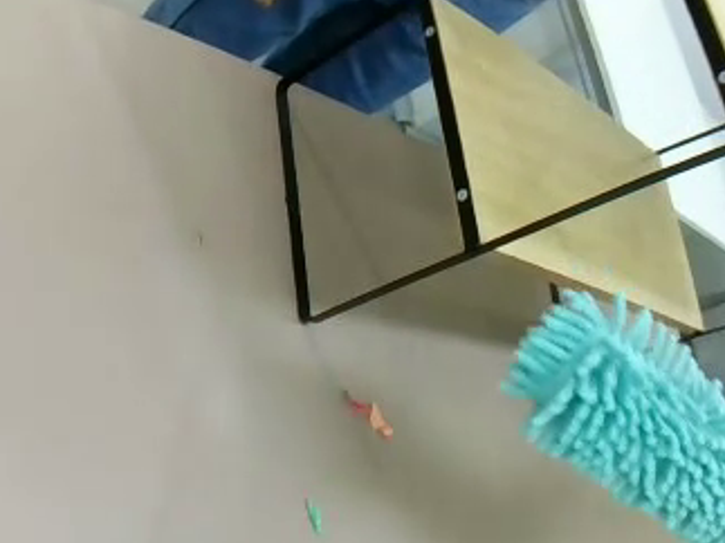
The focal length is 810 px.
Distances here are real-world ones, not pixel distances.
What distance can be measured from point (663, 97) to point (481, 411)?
1030mm

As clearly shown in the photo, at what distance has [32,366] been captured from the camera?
1.387 ft

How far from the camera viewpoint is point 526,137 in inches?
23.37

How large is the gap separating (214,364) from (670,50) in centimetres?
153.0

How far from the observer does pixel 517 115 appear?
0.59 m

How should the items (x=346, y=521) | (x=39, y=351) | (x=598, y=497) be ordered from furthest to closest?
(x=598, y=497) > (x=346, y=521) > (x=39, y=351)

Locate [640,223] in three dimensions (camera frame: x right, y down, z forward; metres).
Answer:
(0.256, -0.049, 0.722)

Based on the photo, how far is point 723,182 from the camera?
6.418 feet

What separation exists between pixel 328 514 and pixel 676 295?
40.8 cm

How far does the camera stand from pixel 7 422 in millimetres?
399

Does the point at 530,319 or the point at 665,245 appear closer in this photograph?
the point at 665,245

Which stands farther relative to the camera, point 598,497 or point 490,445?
point 598,497

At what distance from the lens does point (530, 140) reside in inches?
23.47

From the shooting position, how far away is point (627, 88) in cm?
134.9

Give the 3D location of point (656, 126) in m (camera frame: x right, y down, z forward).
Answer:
(0.528, -0.270, 1.394)

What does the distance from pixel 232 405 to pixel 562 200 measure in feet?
0.94

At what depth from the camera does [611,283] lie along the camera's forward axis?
0.63 m
